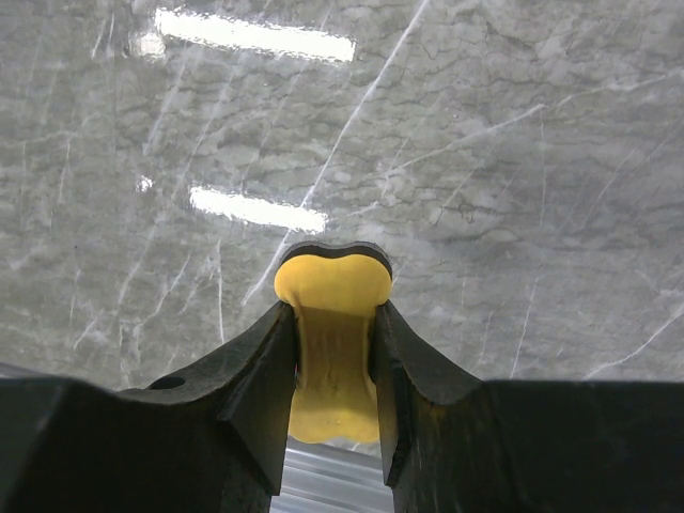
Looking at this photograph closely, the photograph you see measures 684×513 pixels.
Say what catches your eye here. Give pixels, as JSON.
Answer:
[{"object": "eraser", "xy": [332, 321]}]

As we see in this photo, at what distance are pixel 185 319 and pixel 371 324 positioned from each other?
222 mm

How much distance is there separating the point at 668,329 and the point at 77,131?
0.399 m

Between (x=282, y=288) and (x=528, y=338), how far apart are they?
20.5cm

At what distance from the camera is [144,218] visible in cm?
28.7

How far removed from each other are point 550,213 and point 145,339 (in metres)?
0.298

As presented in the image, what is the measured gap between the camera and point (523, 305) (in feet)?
0.876

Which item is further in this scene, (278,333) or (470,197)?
(470,197)

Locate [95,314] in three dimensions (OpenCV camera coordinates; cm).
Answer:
(-19.5, 4.6, 31.9)

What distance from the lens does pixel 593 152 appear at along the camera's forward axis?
234 millimetres

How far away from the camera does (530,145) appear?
0.237 meters

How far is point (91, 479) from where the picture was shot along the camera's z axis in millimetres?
30

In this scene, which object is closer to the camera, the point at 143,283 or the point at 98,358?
the point at 143,283

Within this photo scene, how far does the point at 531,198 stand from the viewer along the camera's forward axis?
246 mm

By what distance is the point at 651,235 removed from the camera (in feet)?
0.797

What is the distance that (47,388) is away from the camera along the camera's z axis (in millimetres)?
35

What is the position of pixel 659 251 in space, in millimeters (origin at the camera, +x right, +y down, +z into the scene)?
(182, -2, 245)

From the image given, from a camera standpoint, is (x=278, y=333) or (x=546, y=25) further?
(x=546, y=25)
